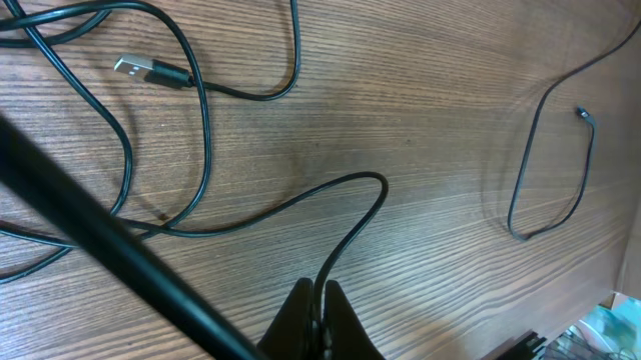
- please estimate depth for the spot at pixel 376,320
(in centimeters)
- About 29.2cm from the camera.
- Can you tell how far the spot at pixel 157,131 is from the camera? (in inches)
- Somewhere near 6.4in.
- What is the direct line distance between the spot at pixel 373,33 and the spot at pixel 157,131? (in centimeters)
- Roughly 15.2cm in a straight line.
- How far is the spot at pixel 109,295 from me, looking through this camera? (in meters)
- That's 0.168m.
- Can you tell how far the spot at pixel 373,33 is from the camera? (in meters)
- Estimated at 0.221m.
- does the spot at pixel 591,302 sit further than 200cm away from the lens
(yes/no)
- no
